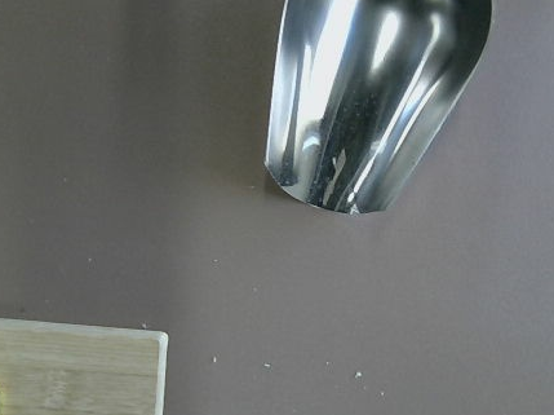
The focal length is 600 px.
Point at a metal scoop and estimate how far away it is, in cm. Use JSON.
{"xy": [386, 18], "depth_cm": 29.4}
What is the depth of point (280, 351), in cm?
33.2
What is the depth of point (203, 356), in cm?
33.0
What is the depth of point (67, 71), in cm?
31.0
